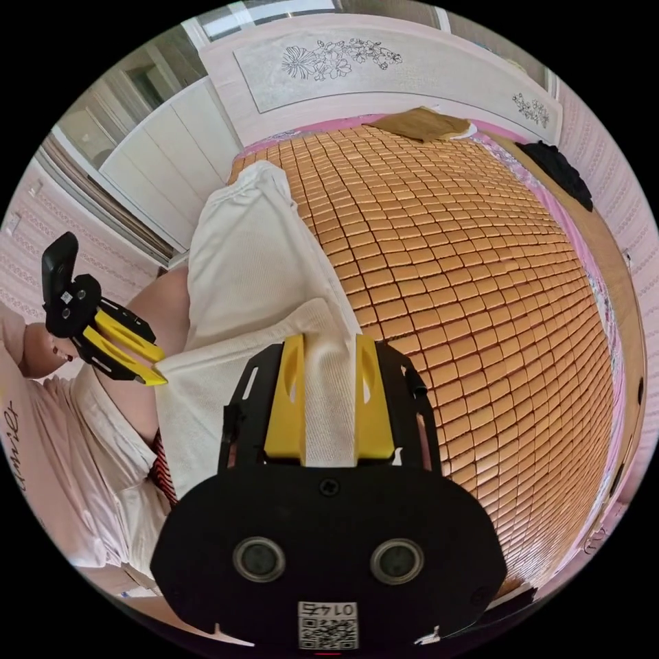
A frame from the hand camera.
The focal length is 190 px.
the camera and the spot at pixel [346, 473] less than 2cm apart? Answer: no
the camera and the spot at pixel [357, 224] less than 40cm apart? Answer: yes
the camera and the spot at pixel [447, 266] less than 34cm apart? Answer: yes
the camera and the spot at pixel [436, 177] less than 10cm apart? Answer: no
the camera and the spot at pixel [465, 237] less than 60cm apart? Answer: yes
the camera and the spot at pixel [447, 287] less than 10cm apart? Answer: no
